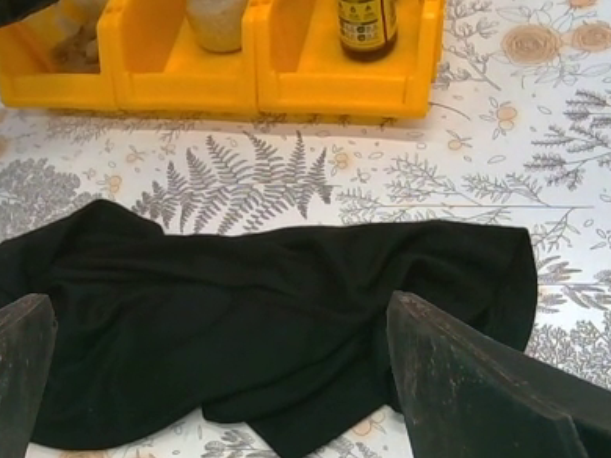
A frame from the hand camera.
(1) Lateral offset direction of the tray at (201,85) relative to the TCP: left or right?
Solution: left
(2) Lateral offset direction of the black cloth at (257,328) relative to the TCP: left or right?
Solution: right
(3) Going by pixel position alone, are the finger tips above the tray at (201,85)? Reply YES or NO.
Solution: NO
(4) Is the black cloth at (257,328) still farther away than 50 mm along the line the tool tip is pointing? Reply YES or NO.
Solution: YES
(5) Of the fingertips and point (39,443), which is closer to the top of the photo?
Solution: the fingertips
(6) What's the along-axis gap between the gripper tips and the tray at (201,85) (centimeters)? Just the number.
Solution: 30.3
